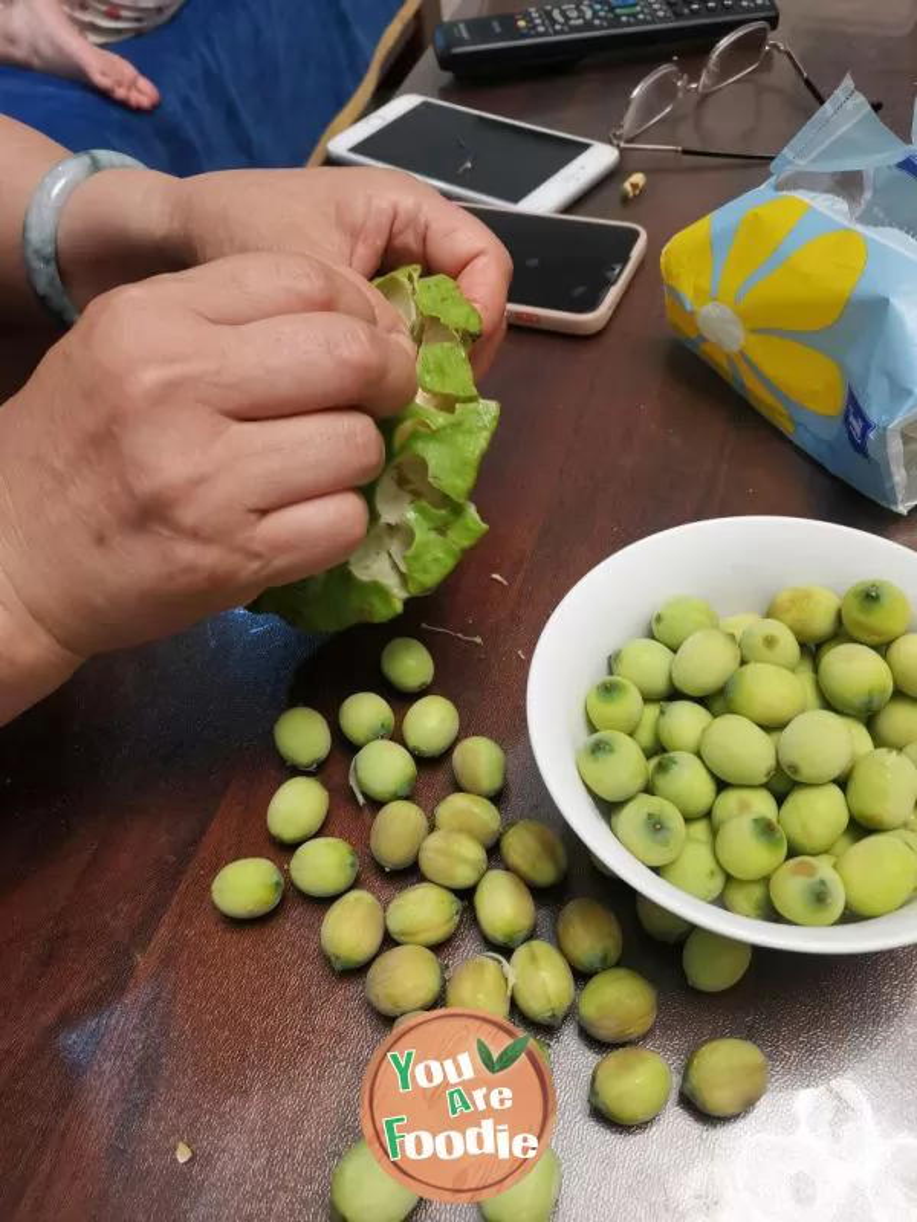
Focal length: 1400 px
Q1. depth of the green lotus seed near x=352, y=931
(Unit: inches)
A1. 15.9 inches

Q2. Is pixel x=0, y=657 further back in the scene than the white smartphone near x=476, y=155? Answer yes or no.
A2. no

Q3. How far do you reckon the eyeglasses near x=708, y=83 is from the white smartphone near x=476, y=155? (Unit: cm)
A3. 13.9 centimeters

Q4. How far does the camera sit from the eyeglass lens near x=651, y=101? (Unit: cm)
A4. 68.6 centimeters

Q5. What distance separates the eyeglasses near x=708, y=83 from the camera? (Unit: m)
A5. 0.703 meters

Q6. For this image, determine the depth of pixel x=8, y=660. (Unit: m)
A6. 0.397 meters

